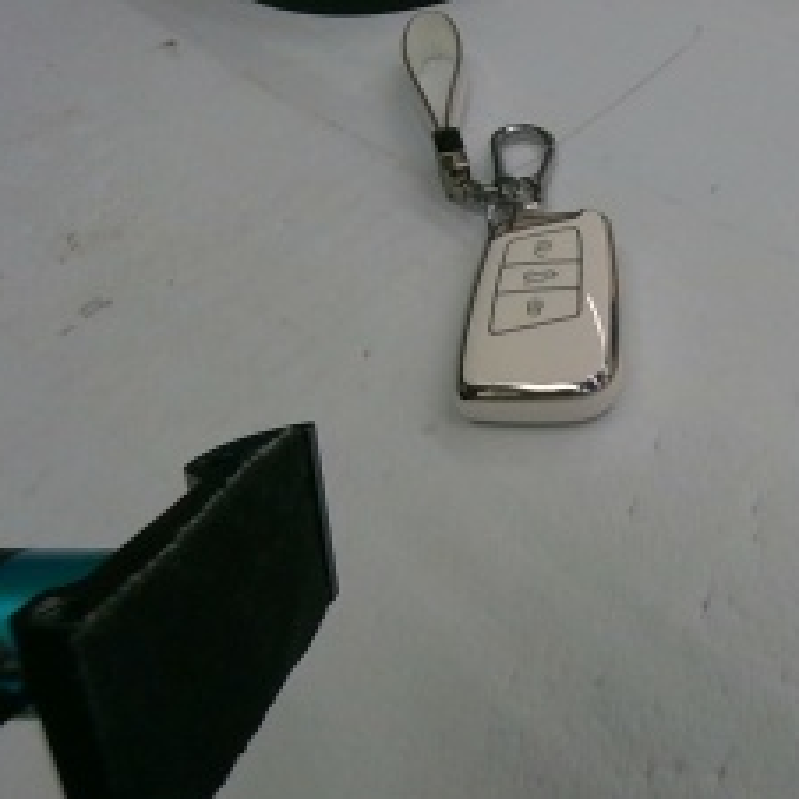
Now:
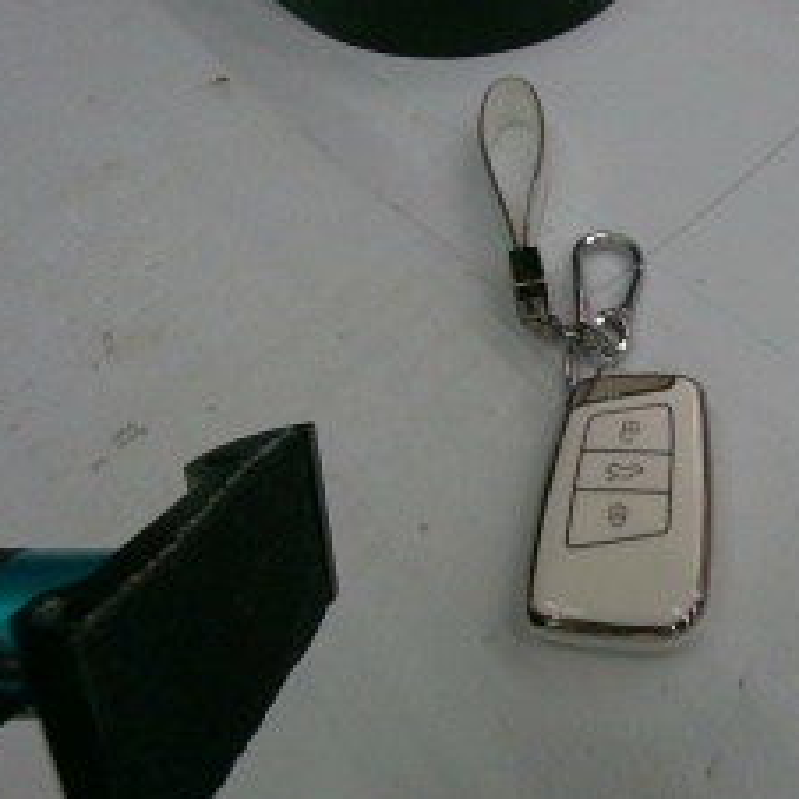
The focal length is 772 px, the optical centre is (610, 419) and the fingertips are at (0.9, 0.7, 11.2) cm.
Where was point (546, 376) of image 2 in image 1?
[470, 234]
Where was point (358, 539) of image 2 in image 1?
[308, 364]
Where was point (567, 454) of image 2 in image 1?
[489, 271]
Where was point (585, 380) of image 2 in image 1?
[503, 221]
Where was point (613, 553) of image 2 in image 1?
[531, 334]
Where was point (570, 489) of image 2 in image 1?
[493, 293]
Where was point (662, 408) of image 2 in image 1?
[571, 230]
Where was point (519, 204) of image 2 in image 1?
[443, 111]
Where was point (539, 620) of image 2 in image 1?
[468, 394]
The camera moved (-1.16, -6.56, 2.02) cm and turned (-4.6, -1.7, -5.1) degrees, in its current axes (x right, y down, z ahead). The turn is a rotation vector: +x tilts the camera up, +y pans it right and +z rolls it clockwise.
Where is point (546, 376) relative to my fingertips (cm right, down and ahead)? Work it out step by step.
Match in image 1: (470, 234)
Lens distortion: small
Corrected for the turn = (470, 234) rotated by (4.6, 1.7, 5.1) degrees = (511, 157)
Shift in y = 157 - 376 = -219 px
Pixels from centre = 157 - 419 = -262 px
Depth = (focal length * move down - pixels from centre * move ahead) / shift = (772 * (-6.56) - (-262) * 2.02) / (-219) = (-5064.32 - (-529.24)) / (-219) = -4535.08 / (-219) = 20.7 cm
Right of the camera = (x - centre x) * depth / focal length = (546 - 610) * 20.7 / 772 = -1.7 cm
Down from the camera = (y - centre y) * depth / focal length = (376 - 419) * 20.7 / 772 = -1.2 cm
From the fingertips = (right, down, depth) - fingertips = (-1.7, -1.2, 20.7) - (0.9, 0.7, 11.2) = (-2.6, -1.9, 9.5) cm
Between the fingers? no
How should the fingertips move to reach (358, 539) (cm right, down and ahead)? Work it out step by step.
Match in image 1: (308, 364)
Lens distortion: small
Corrected for the turn = (308, 364) rotated by (4.6, 1.7, 5.1) degrees = (340, 277)
Shift in y = 277 - 539 = -262 px
Pixels from centre = 277 - 419 = -142 px
Depth = (focal length * move down - pixels from centre * move ahead) / shift = (772 * (-6.56) - (-142) * 2.02) / (-262) = (-5064.32 - (-286.84)) / (-262) = -4777.48 / (-262) = 18.2 cm
Right of the camera = (x - centre x) * depth / focal length = (358 - 610) * 18.2 / 772 = -5.9 cm
Down from the camera = (y - centre y) * depth / focal length = (539 - 419) * 18.2 / 772 = 2.8 cm
From the fingertips = (right, down, depth) - fingertips = (-5.9, 2.8, 18.2) - (0.9, 0.7, 11.2) = (-6.8, 2.1, 7.0) cm
Between the fingers? no
